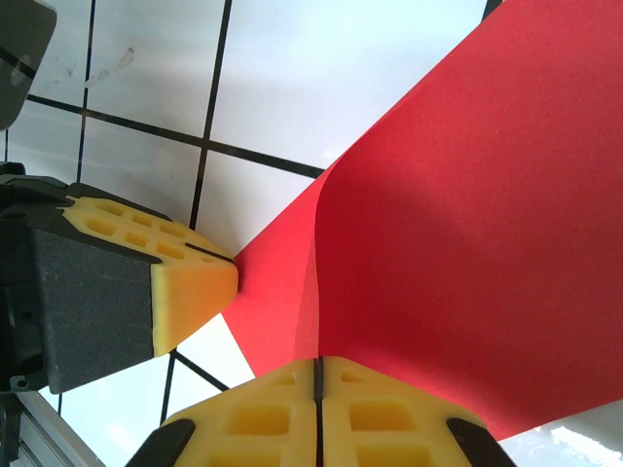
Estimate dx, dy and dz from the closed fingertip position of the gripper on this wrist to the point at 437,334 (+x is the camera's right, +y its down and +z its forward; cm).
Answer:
(3.5, -0.6, 2.0)

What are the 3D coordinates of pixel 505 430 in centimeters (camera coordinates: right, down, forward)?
(5.4, 5.4, 10.6)

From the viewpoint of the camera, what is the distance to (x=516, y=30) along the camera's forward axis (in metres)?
0.098

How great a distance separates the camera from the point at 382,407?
70 mm

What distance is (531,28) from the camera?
0.316ft

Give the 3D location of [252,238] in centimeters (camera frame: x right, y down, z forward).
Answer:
(-2.3, 0.0, 15.2)

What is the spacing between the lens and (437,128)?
0.110m

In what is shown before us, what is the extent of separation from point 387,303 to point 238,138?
0.281 feet

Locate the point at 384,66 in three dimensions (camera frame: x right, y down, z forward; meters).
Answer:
(0.023, -0.053, 0.118)

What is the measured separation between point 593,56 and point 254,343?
141mm

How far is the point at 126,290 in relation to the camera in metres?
0.121

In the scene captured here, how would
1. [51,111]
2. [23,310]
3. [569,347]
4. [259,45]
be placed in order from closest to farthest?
[569,347], [23,310], [259,45], [51,111]

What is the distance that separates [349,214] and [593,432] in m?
0.087

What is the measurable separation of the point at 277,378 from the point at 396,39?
4.01 inches

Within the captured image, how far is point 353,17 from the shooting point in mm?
122

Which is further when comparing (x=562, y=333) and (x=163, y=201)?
(x=163, y=201)

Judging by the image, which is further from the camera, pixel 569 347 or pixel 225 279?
pixel 225 279

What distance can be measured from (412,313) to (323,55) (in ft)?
0.294

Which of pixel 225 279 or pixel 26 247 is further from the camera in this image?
pixel 225 279

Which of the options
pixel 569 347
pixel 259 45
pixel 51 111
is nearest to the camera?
pixel 569 347

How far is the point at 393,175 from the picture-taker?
0.385ft

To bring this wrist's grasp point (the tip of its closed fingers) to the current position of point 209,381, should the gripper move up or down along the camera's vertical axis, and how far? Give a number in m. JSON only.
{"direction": "down", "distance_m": 0.031}

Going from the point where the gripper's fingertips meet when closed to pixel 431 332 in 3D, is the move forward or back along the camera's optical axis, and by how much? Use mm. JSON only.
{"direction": "forward", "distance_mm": 21}

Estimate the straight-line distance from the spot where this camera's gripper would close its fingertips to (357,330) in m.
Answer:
0.036

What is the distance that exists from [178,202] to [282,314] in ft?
0.238

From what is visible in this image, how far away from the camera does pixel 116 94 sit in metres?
0.194

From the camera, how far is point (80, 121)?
215mm
